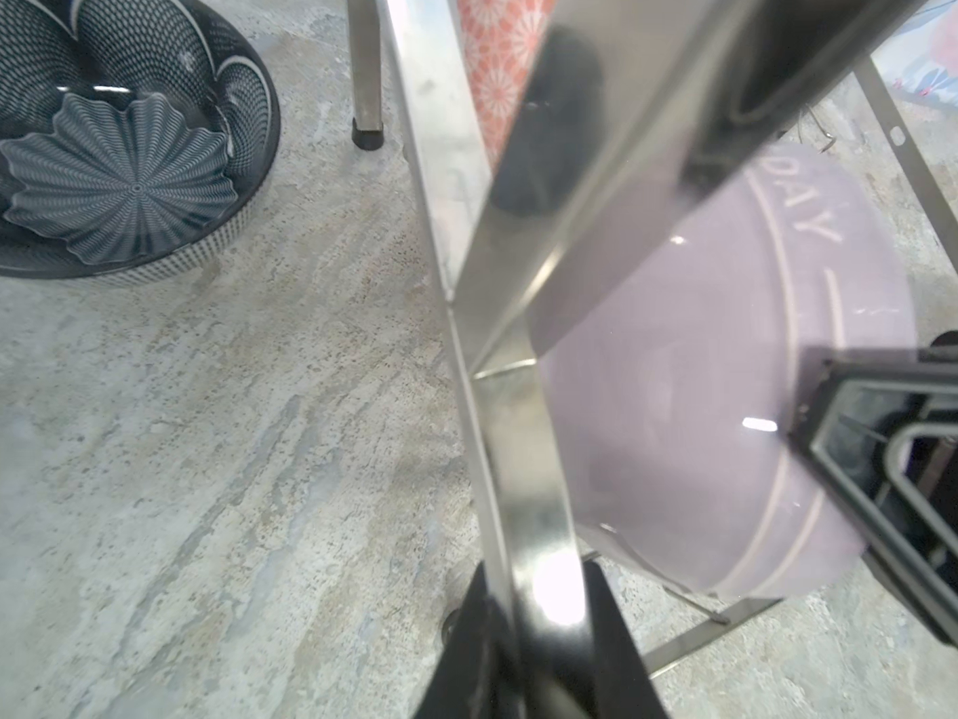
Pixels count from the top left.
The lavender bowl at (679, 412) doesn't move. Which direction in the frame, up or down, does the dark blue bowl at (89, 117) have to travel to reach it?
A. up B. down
B

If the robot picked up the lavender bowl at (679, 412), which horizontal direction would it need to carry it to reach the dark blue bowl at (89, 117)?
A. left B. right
A

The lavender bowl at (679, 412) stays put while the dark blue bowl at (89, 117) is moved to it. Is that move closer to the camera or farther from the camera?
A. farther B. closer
B

